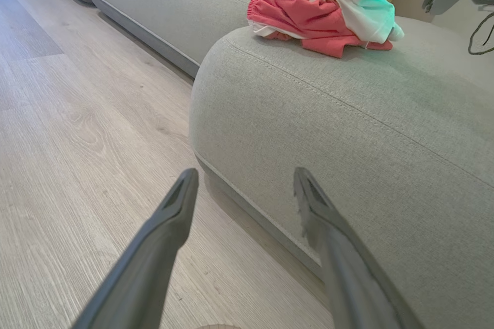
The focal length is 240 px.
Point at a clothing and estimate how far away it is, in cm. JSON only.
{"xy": [323, 15], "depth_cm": 31.5}
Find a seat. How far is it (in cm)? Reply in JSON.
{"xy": [382, 148], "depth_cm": 25.5}
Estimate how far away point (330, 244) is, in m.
0.072
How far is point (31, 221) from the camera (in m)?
0.424
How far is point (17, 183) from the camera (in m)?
0.470
